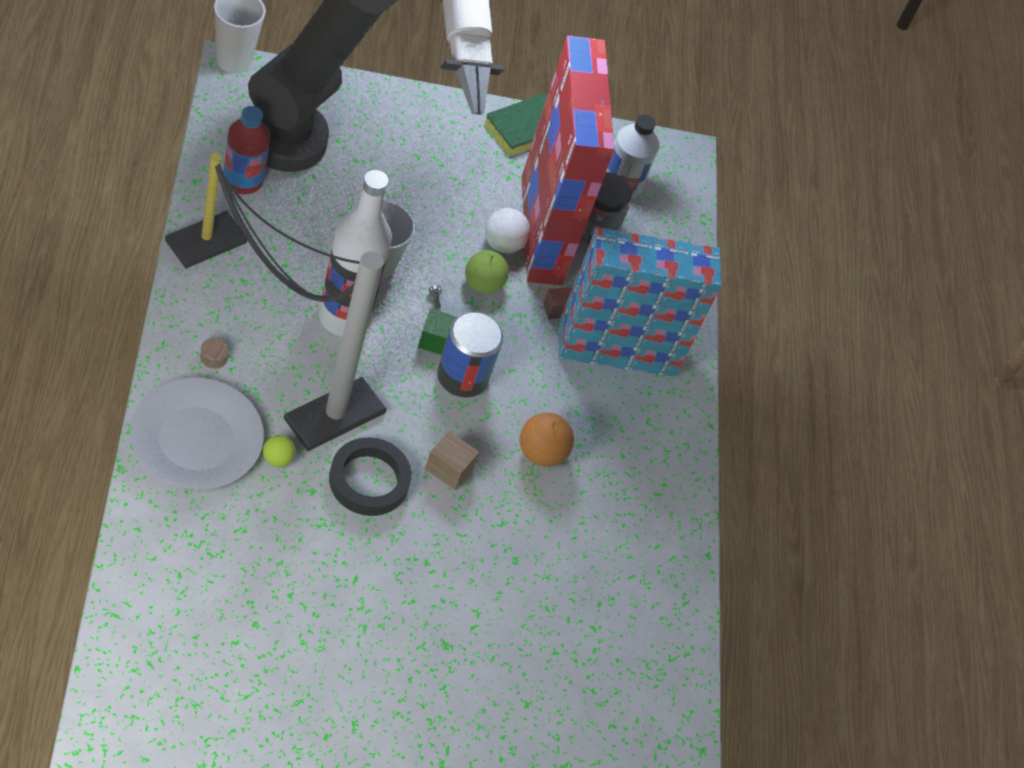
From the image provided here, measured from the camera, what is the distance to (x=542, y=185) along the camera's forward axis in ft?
8.795

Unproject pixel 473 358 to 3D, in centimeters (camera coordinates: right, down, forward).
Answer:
(-5.2, -3.5, 251.5)

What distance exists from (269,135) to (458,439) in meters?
0.533

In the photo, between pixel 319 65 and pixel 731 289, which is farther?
pixel 731 289

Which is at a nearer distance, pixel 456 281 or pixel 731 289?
pixel 456 281

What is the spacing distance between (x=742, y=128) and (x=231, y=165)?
1561 millimetres

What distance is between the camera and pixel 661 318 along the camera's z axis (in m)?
2.581

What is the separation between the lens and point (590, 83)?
2555mm

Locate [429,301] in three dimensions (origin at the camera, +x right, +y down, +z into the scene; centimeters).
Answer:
(-11.9, -11.9, 267.9)

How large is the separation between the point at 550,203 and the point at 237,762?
891 millimetres

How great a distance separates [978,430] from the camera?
361.3 centimetres

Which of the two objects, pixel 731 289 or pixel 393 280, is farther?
pixel 731 289

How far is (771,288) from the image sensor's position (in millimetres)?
3705

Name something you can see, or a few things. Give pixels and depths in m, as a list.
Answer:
- ball (279, 451): 2.442 m

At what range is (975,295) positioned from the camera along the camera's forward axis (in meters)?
3.808

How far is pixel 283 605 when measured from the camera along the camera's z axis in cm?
236.3

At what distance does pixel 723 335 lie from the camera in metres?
3.612

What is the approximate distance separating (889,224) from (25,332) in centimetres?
176.3
